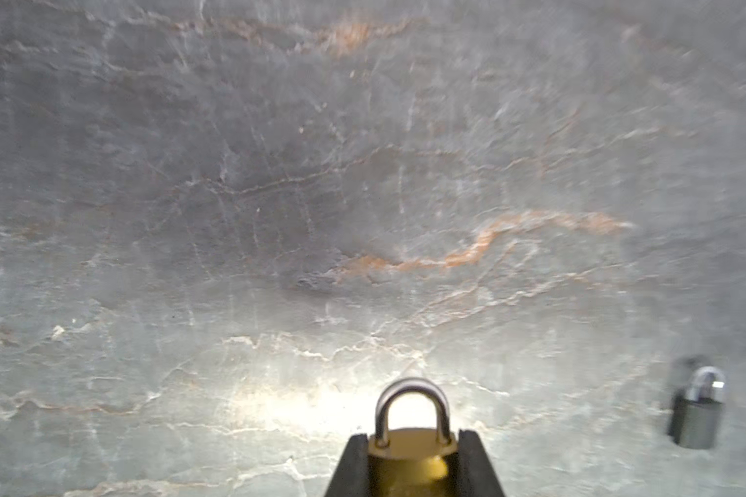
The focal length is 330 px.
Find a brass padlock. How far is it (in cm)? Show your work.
Location: (414, 455)
Endpoints: (369, 455), (457, 455)
Size in the image = 457 - 369 = 88 px
Actual size ≈ 2.2 cm
Distance from the camera = focal length * actual size / size in the image = 330 * 2.2 / 88 = 8.3 cm
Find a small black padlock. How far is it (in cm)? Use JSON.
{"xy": [699, 406], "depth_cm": 21.4}
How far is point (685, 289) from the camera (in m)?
0.215
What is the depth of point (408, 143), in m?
0.165
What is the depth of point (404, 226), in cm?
16.8
